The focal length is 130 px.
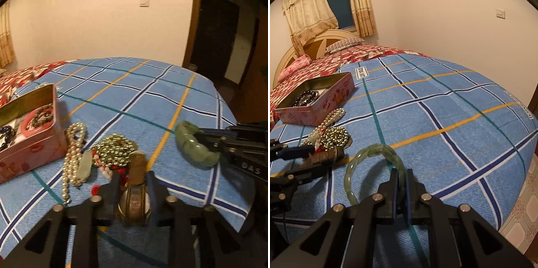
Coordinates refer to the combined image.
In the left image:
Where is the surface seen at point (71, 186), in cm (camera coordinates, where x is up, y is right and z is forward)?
(-5.5, -6.8, 11.6)

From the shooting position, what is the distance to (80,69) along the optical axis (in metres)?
0.336

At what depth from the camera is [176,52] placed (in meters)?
0.996

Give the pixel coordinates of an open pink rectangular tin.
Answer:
(21, 156)

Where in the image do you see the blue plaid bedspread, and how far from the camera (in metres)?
(141,99), 0.229 metres

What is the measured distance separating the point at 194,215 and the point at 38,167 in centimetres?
17.5

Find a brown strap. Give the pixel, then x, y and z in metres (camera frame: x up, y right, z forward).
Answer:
(136, 181), at (-0.042, 0.002, 0.106)

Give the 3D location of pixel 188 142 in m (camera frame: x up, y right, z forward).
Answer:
(-0.009, 0.060, 0.130)

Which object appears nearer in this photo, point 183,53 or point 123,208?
point 123,208

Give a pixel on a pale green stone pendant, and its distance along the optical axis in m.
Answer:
(84,167), 0.125 m

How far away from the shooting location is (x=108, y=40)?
3.529 ft

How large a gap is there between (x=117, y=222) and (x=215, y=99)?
0.289 m

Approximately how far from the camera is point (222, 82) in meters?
2.099

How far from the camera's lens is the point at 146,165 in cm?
12.8

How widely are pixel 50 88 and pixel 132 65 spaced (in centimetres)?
24.1

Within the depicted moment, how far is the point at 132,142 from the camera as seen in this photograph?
0.162 m

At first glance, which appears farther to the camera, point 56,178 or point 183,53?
point 183,53

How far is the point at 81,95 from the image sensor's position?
236mm

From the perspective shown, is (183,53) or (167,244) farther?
(183,53)

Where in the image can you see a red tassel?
(95, 188)

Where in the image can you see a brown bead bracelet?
(42, 117)

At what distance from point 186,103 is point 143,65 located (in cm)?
20.3

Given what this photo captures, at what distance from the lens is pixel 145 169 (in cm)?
12.1
